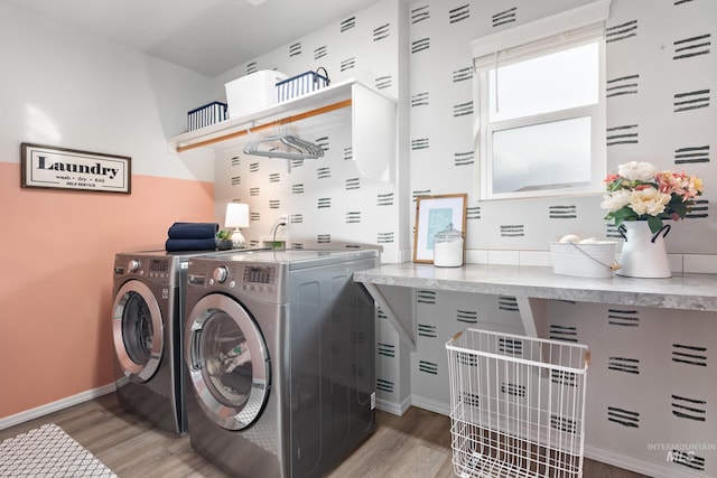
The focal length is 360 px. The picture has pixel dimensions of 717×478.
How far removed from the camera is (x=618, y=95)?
169 cm

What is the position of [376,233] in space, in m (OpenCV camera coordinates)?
(0.12, -0.04, 2.30)

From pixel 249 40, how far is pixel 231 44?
0.16 meters

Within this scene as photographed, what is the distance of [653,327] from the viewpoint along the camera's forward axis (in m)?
1.61

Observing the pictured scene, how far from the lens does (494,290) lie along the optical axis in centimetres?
139

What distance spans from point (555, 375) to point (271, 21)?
2.78m

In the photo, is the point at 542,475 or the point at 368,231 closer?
the point at 542,475

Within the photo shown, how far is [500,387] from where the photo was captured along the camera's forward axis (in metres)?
2.01

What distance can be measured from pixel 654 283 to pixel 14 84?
350cm

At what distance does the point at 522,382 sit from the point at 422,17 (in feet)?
7.26

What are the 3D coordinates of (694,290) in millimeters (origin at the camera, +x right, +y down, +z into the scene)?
(1090, 167, 1165)

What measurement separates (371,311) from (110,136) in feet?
7.52

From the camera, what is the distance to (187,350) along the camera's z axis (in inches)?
68.8

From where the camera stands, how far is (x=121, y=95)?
8.79ft

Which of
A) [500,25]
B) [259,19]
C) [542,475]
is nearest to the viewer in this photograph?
[542,475]

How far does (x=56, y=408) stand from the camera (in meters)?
2.33

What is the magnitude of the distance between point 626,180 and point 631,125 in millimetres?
371

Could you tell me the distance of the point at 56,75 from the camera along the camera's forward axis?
2.37m

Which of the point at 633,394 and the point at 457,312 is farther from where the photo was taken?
the point at 457,312

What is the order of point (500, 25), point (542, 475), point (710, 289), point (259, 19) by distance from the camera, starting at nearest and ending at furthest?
point (710, 289) → point (542, 475) → point (500, 25) → point (259, 19)

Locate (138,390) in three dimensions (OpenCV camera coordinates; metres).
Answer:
(-1.32, 0.91, 2.16)

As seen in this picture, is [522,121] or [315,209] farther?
[315,209]

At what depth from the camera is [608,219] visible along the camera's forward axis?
1.65 m
